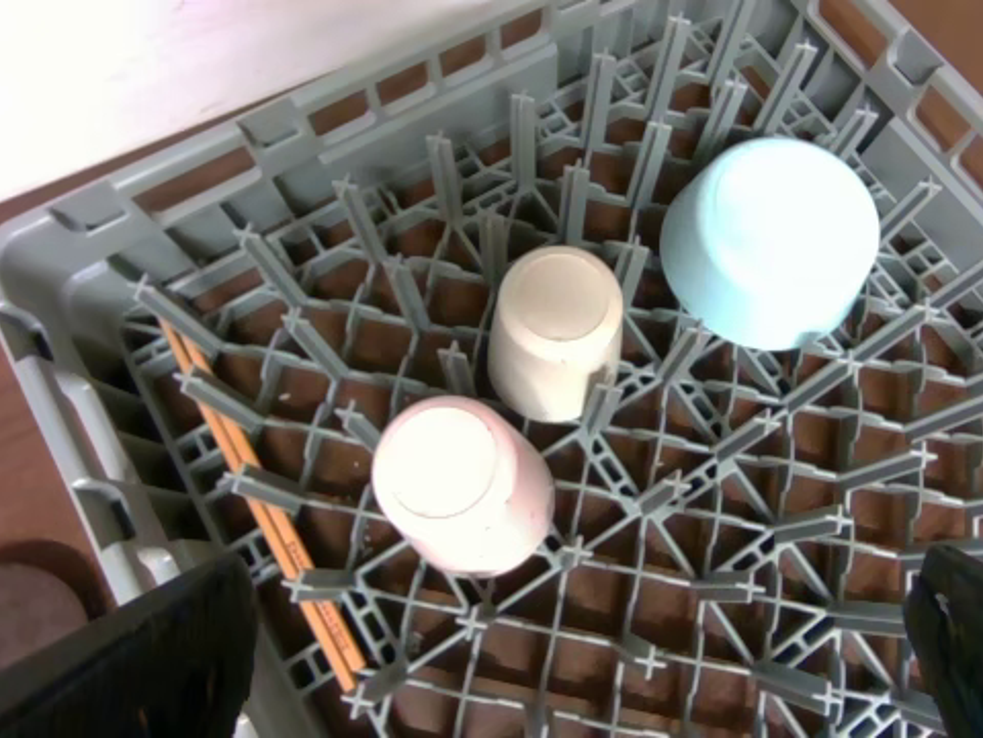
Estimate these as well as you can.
Question: From the camera's view, is my hand to the right of the pink cup seen at (461, 474)? Answer yes or no.
Answer: yes

Question: Which direction should the gripper move sideways to give the grey rack seen at (316, 234) a wide berth?
Answer: right

Question: left or right: which way does the grey rack seen at (316, 234) go to reach the light-blue bowl seen at (771, 222)?
Answer: right

